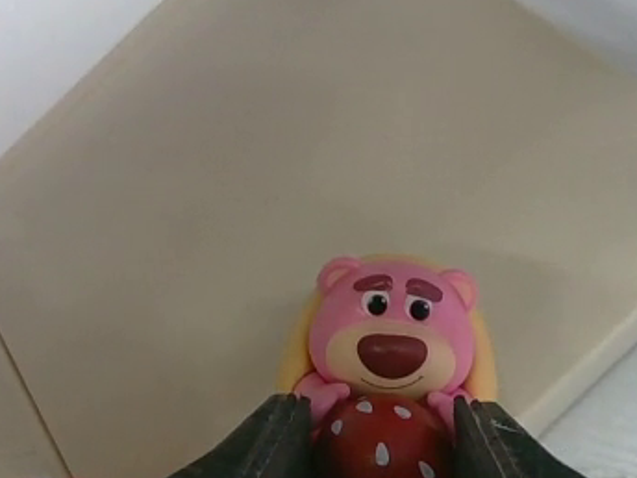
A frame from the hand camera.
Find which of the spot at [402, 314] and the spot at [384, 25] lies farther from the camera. The spot at [384, 25]
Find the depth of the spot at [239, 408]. Roughly 9.4 inches
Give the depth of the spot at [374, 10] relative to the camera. Roughly 11.0 inches
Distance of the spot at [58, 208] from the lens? Roughly 12.1 inches
